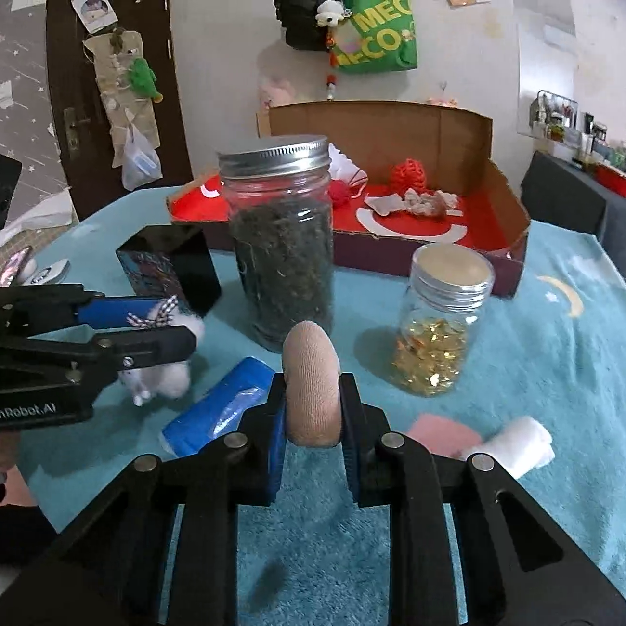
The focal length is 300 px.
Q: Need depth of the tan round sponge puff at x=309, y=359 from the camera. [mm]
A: 109 mm
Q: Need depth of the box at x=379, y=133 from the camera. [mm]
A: 390 mm
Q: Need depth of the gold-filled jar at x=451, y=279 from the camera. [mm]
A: 115 mm
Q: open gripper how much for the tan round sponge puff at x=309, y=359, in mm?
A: 19 mm
